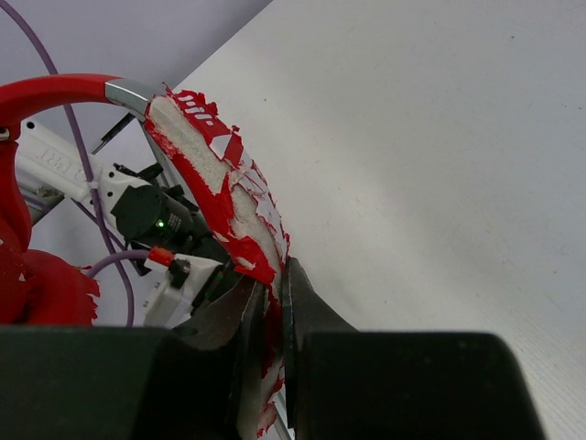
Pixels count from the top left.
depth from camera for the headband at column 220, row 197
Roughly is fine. Looks like 11 cm.
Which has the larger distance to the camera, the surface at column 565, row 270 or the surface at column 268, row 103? The surface at column 268, row 103 sits farther back.
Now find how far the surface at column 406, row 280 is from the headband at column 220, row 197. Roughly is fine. Just about 38 cm.
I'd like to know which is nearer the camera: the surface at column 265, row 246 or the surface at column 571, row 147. Pretty sure it's the surface at column 265, row 246.
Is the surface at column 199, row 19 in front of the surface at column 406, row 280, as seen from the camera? no
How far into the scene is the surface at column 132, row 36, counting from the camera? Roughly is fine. The surface at column 132, row 36 sits about 75 cm away.
